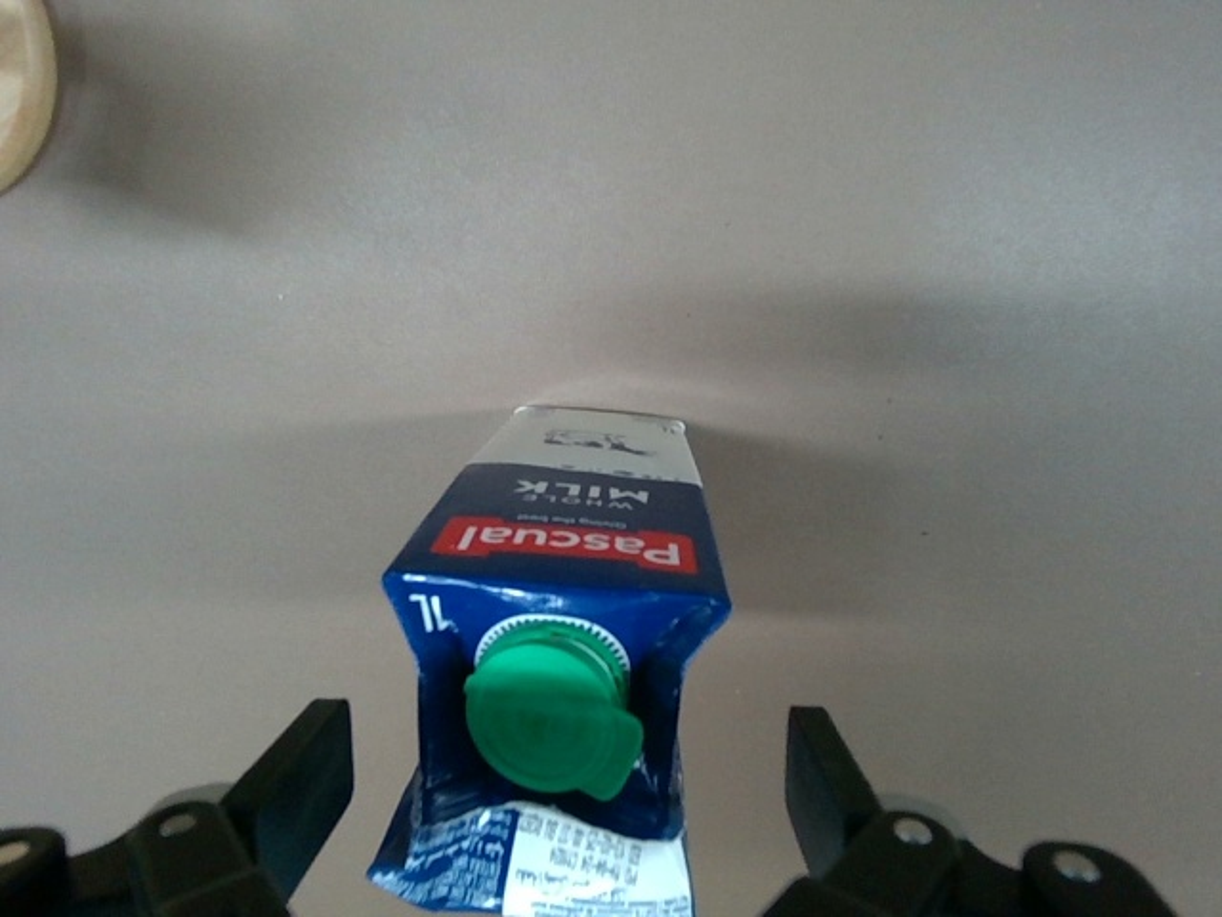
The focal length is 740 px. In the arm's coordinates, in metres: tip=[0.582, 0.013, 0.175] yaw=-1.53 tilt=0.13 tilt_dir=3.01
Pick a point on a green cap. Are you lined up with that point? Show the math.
Green cap: pixel (548, 721)
Where the gripper would land: (570, 746)
Error right in the picture ≈ -0.002 m
Error up in the picture ≈ 0.019 m
Picture right, in the arm's axes = (cos(yaw), sin(yaw)) = (cos(-1.53), sin(-1.53)) = (0.041, -0.999)
Picture up, in the arm's axes = (-sin(yaw), cos(yaw)) = (0.999, 0.041)
Move = error right × picture right + error up × picture up = -0.002 × (0.041, -0.999) + 0.019 × (0.999, 0.041) = (0.019, 0.003) m
New position = tip + move = (0.582, 0.013) + (0.019, 0.003) = (0.601, 0.016) m
Distance to move = √(0.019² + 0.003²) = 0.019 m
Lined up (within 0.02 m)? 0.019 < 0.02, so yes
